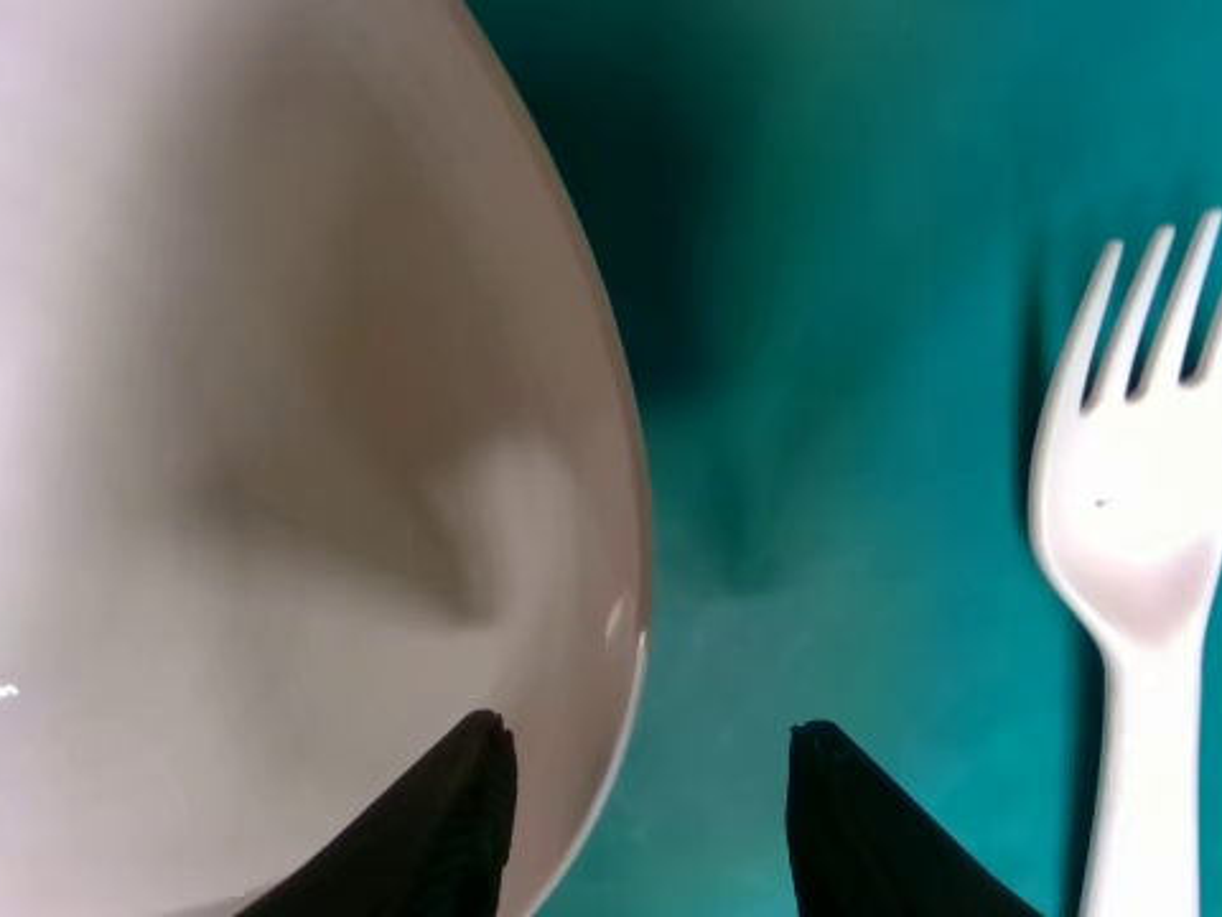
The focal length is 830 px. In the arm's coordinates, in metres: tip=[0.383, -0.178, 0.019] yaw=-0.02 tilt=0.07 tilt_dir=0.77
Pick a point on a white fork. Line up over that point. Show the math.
White fork: pixel (1136, 447)
Going straight down, the gripper lands at: (640, 646)
Offset right in the image ≈ 0.058 m
Offset up in the image ≈ 0.032 m
Image right, in the arm's axes = (cos(yaw), sin(yaw)) = (cos(-0.02), sin(-0.02)) = (1.000, -0.020)
Image up, in the arm's axes = (-sin(yaw), cos(yaw)) = (0.020, 1.000)
Move = offset right * image right + offset up * image up = 0.058 * (1.000, -0.020) + 0.032 * (0.020, 1.000) = (0.059, 0.031) m
Goal = tip + move = (0.383, -0.178) + (0.059, 0.031) = (0.442, -0.147) m
Length of the move = sqrt(0.059^2 + 0.031^2) = 0.067 m
Lined up already (within 0.02 m)? 0.067 >= 0.02, so no
